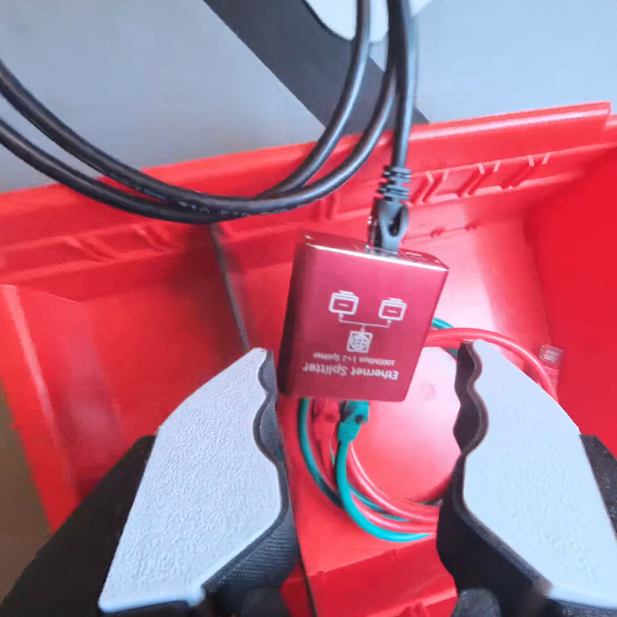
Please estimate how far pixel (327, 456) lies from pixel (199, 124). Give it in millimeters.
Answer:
Approx. 192 mm
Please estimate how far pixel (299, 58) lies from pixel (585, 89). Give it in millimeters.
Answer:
Approx. 178 mm
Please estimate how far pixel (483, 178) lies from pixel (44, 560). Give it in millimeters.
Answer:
Approx. 195 mm
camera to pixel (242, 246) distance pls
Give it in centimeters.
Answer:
Approx. 20.6 cm
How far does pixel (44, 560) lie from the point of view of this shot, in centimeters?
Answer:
Approx. 6.7 cm
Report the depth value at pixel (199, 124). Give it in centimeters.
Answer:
Approx. 25.6 cm
